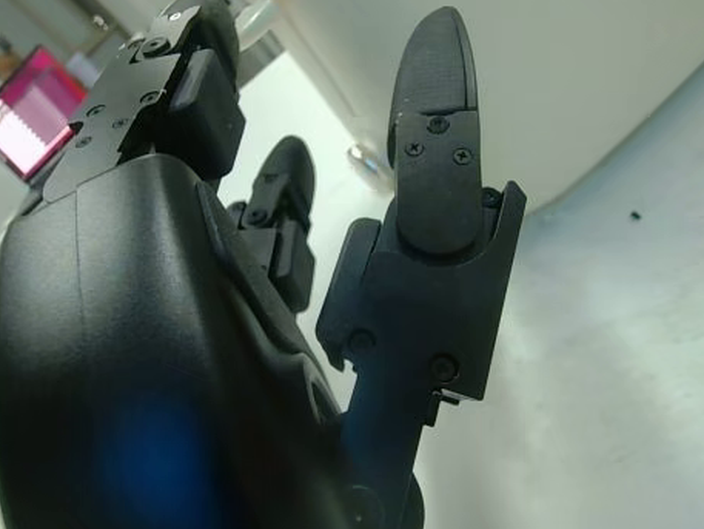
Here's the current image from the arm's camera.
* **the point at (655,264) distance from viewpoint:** 143 millimeters
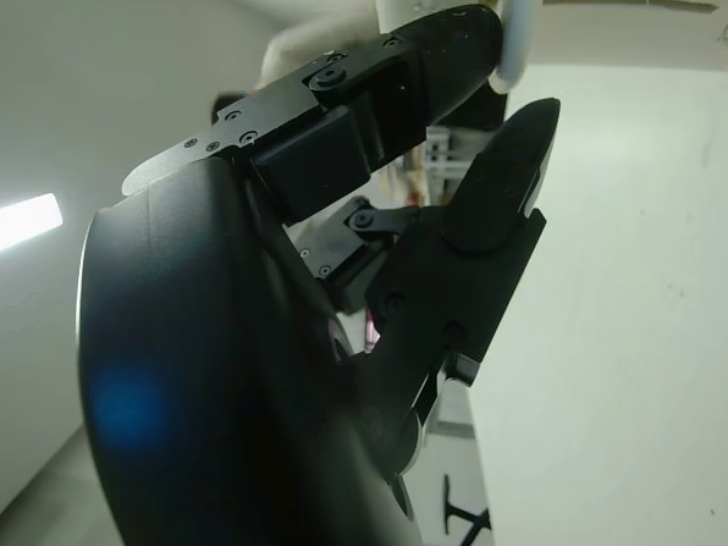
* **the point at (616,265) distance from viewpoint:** 264 millimeters
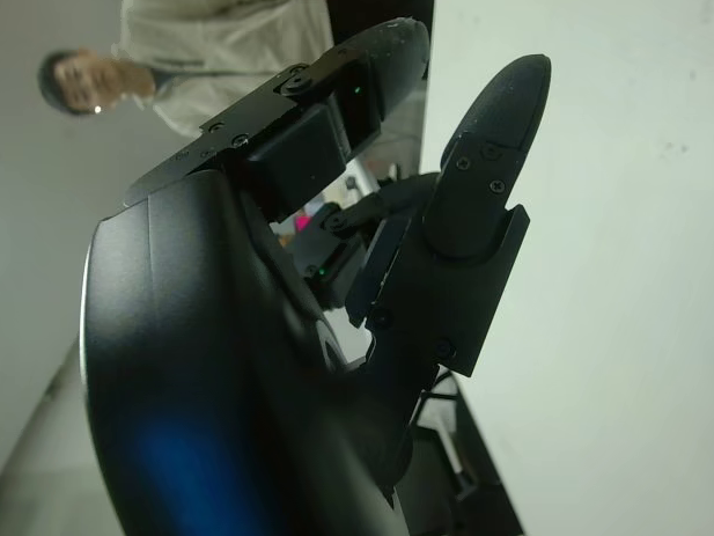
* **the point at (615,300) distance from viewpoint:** 287 millimeters
